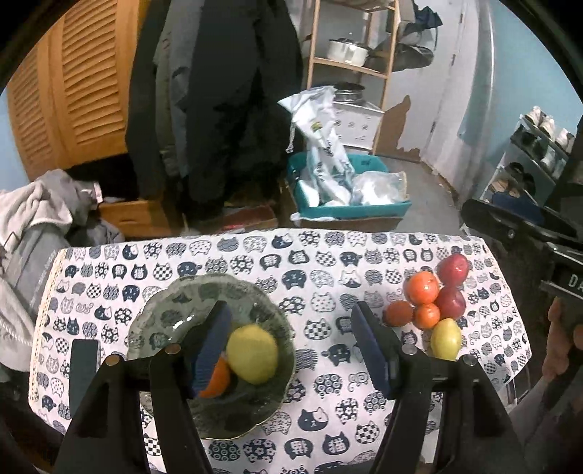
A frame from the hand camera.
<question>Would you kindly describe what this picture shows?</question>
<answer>A robot gripper reaches over a table with a patterned cloth, where a dark bowl holds some fruit and more fruit lies in a group on the right, with hanging dark clothes, a shelf and a teal bin in the background.</answer>
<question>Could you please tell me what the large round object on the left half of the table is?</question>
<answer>A dark green bowl</answer>
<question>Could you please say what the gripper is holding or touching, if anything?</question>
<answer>The gripper doesn't appear to be holding anything, though its left jaw reaches over the bowl.</answer>
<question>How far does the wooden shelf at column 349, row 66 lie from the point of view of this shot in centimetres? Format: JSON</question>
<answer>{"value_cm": 55.4}</answer>
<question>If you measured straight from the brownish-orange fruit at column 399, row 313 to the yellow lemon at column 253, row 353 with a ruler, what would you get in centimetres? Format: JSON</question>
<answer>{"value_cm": 23.9}</answer>
